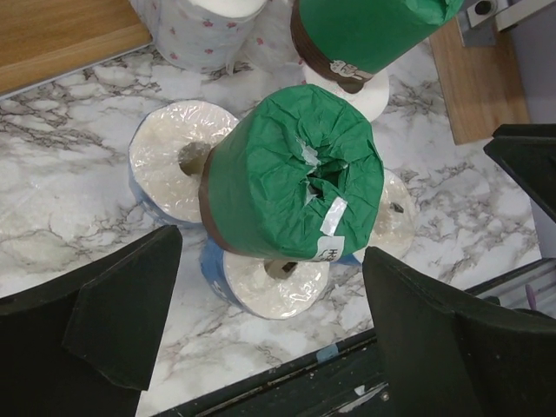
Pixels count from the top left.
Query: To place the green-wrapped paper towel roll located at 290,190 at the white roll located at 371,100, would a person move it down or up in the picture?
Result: up
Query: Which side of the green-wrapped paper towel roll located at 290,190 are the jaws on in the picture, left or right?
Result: left
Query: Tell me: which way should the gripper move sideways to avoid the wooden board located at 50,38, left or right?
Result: right
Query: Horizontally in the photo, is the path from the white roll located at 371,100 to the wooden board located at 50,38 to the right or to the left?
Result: left
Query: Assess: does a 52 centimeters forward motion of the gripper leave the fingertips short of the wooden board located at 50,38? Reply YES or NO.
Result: NO.
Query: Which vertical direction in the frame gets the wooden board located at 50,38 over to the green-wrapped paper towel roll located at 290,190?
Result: down
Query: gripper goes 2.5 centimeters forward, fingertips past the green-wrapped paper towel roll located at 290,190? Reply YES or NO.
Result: NO.
